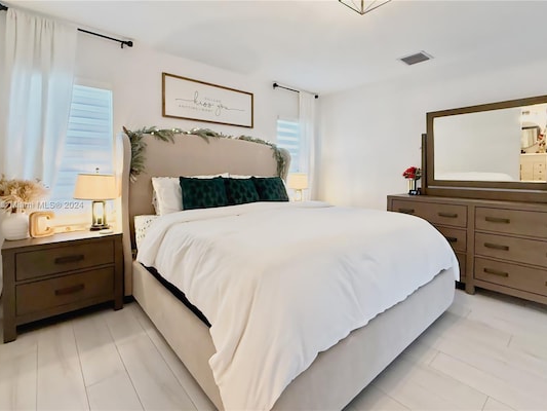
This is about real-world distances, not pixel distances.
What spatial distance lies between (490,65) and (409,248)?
8.09 ft

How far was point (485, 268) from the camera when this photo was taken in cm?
271

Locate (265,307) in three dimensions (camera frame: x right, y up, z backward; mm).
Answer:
(-30, -386, -1135)

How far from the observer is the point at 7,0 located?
2215 mm

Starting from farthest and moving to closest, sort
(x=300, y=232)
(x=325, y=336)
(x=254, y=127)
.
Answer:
(x=254, y=127) → (x=300, y=232) → (x=325, y=336)

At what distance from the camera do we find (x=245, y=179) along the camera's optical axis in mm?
3105

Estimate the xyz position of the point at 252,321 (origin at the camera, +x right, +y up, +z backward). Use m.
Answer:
(-0.08, -0.44, -1.14)

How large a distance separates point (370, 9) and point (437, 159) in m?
1.97

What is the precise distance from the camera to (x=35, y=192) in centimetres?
226

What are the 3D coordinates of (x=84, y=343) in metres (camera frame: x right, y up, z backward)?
(-1.24, -0.91, -2.01)

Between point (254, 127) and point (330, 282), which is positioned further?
point (254, 127)

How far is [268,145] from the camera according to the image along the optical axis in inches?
151

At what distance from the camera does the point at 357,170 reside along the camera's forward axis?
168 inches

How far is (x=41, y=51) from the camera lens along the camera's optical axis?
240 centimetres

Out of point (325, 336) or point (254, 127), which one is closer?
point (325, 336)

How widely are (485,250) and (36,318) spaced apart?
365cm

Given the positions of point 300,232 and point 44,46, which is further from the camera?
point 44,46

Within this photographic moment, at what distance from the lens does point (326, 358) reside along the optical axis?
1.24 meters

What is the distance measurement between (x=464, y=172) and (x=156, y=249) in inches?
124

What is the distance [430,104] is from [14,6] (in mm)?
3978

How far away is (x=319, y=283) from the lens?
1.27 meters

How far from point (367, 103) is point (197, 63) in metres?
2.27

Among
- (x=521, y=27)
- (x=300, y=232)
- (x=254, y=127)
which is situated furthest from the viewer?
(x=254, y=127)
